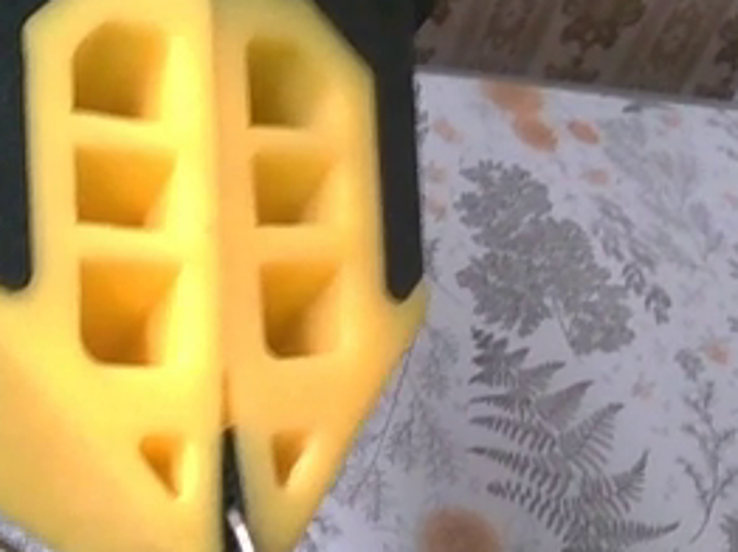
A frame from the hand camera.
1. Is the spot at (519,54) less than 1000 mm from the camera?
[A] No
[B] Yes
[B] Yes
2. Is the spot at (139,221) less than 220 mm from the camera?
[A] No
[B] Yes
[B] Yes
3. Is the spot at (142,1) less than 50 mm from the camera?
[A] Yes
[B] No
[B] No
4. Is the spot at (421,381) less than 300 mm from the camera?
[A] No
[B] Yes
[A] No
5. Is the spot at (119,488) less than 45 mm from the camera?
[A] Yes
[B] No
[B] No
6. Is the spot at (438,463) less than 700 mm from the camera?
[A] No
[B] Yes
[B] Yes
